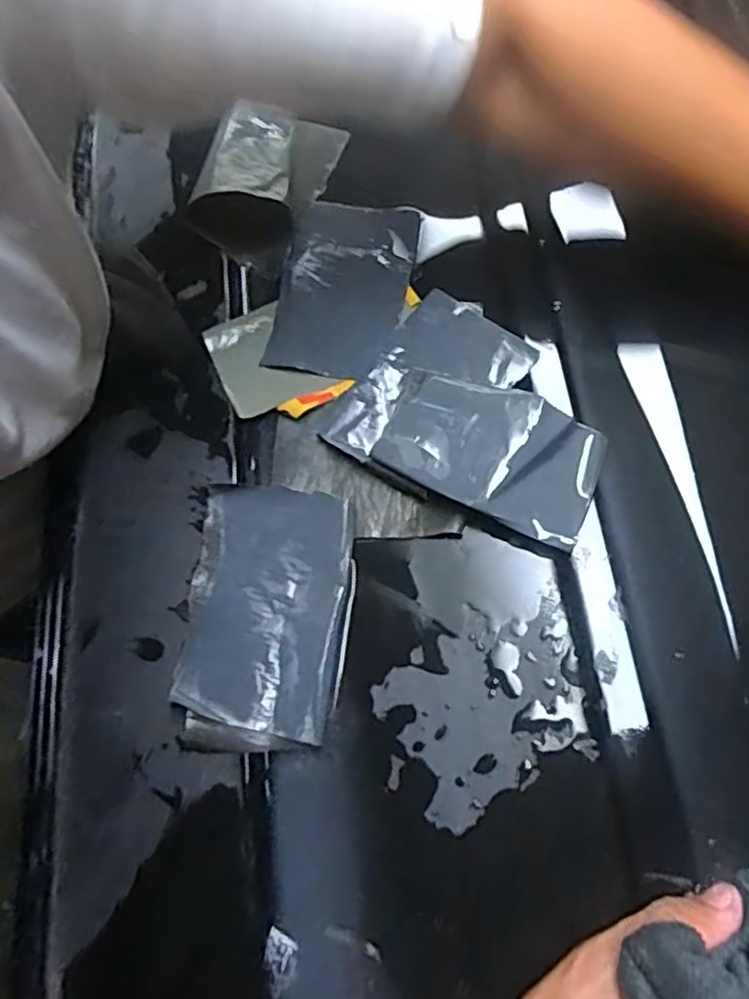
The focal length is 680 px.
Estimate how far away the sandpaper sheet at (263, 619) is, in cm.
33.4
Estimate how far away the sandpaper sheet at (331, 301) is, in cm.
40.7
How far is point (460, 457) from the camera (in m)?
0.34
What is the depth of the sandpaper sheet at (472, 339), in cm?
38.6
